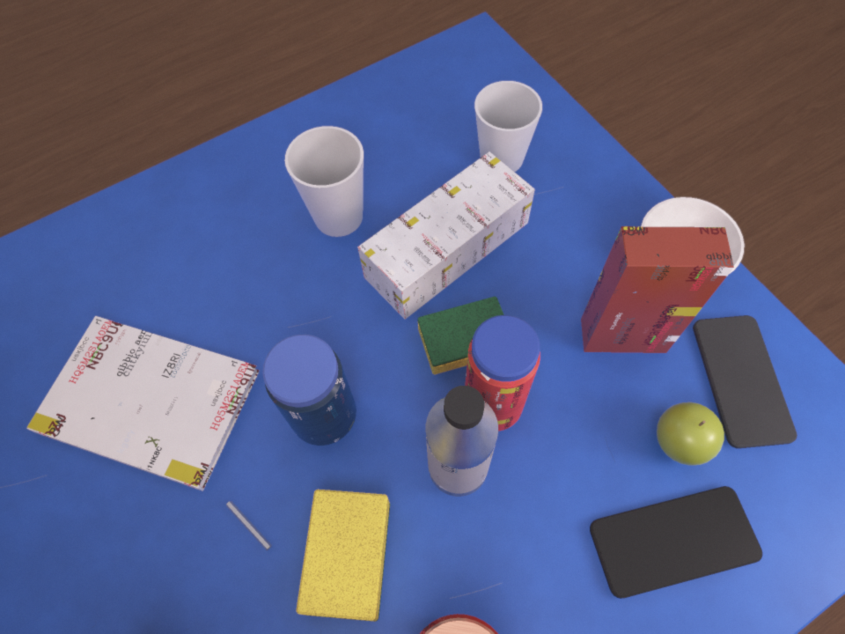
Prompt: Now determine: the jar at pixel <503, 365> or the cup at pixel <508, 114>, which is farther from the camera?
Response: The cup

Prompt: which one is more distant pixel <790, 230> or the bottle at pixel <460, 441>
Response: Pixel <790, 230>

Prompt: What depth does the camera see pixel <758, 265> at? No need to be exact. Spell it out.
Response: One thousand five hundred thirty-six millimetres

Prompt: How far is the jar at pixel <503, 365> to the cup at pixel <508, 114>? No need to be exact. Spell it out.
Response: Three hundred ninety-one millimetres

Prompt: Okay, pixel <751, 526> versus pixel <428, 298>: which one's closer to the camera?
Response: Pixel <751, 526>

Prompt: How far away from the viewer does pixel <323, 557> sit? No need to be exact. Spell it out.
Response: Five hundred seventy-one millimetres

